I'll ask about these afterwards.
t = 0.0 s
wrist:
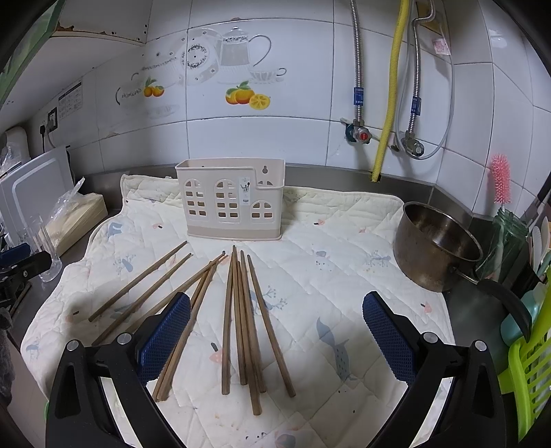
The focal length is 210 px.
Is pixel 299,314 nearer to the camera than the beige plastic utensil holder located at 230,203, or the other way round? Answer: pixel 299,314
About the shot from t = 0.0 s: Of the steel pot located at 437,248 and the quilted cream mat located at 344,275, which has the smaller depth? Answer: the steel pot
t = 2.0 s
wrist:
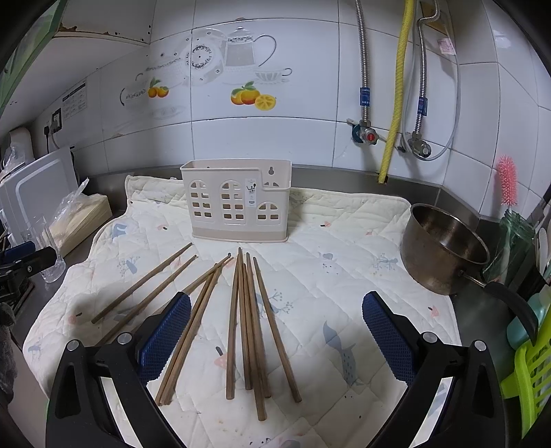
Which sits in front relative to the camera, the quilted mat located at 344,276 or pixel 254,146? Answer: the quilted mat located at 344,276
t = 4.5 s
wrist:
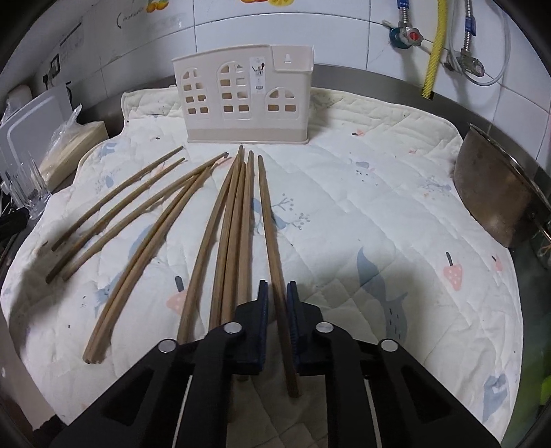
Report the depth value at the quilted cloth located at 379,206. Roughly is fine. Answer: 0.19 meters
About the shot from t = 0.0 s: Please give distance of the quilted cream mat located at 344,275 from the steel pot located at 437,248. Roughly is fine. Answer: 0.16 meters
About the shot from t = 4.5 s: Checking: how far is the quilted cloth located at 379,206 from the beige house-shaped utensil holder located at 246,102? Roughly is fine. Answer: 0.21 meters
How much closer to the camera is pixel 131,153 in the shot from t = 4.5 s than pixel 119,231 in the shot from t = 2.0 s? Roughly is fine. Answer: 0.10 meters
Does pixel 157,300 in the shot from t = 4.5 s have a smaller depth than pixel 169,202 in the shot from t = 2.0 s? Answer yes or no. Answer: yes
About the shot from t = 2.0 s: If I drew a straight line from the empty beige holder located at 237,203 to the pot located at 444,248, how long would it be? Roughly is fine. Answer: 0.34 meters
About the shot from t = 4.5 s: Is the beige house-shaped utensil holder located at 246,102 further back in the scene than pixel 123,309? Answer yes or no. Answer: yes
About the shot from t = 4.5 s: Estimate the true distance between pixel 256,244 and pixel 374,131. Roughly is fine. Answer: 0.30 meters
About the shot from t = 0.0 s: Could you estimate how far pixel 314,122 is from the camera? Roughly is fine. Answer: 0.42 meters
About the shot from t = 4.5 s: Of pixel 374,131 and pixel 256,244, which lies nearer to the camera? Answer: pixel 256,244
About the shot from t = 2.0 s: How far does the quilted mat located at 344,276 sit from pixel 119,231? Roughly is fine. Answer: 0.49 meters
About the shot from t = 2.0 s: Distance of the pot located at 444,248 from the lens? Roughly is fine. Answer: 0.24 meters
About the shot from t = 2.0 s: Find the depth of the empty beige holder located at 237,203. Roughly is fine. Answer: 0.36 meters
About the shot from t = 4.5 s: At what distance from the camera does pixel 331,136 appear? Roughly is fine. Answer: 0.30 meters
